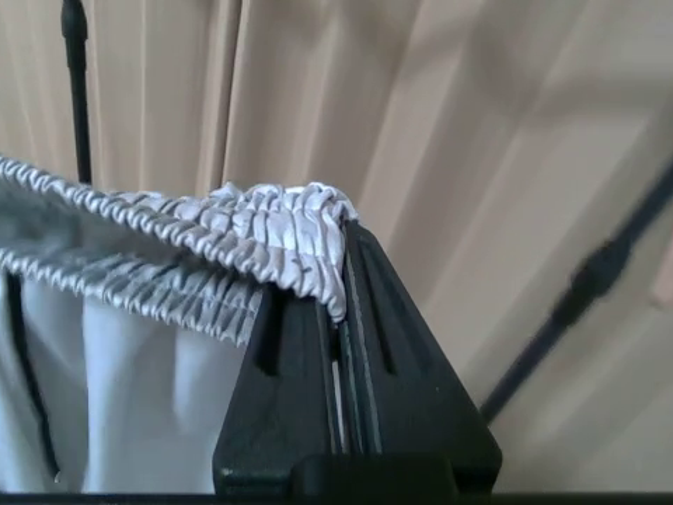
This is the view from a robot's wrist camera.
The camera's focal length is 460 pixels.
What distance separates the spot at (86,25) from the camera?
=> 683 mm
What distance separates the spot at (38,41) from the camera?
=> 969 mm
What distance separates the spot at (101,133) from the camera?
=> 958 mm
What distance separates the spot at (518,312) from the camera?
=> 713 mm
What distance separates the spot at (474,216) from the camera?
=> 722 mm
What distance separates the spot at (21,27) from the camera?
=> 961 mm
